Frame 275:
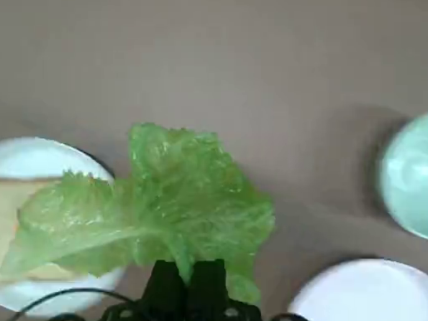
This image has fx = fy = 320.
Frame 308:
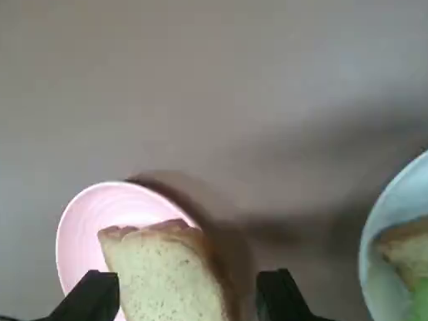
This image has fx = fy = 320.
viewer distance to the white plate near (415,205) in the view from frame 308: 201 mm
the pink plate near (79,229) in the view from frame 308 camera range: 321 mm
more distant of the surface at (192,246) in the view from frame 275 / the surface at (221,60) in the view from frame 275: the surface at (221,60) in the view from frame 275
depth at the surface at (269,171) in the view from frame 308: 247 mm
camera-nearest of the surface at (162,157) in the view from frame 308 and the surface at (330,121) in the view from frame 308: the surface at (330,121) in the view from frame 308
